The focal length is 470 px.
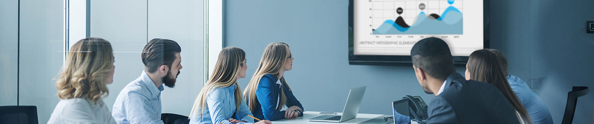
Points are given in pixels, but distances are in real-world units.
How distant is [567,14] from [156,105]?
322 centimetres

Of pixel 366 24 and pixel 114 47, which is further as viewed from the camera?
pixel 366 24

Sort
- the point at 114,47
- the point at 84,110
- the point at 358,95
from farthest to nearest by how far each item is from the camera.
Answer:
the point at 358,95, the point at 114,47, the point at 84,110

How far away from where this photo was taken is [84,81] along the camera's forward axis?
1.78 m

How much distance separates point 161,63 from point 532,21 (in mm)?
2986

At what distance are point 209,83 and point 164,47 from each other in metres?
0.38

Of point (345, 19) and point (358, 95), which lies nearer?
point (358, 95)

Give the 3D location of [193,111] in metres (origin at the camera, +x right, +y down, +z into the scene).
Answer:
(-0.62, 0.30, 2.81)

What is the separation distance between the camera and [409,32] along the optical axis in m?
4.07

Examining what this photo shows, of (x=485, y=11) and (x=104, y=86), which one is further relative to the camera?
(x=485, y=11)

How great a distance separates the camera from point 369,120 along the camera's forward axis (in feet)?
10.5

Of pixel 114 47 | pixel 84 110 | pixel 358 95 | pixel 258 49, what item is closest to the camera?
pixel 84 110

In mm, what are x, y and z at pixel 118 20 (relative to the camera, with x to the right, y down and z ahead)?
(-930, -215, 2443)

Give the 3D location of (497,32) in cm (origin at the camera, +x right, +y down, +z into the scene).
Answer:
(167, -25, 391)

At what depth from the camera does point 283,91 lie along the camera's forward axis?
367 centimetres

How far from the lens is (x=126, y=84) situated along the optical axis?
7.51 feet

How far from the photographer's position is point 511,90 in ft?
7.55

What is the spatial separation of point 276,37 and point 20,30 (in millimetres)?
2810

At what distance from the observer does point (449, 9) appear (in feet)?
12.9

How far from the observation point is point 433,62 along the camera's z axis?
181 cm

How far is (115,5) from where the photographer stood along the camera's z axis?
2416 mm

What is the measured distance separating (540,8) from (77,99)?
3.51 m

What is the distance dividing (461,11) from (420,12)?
0.34 metres
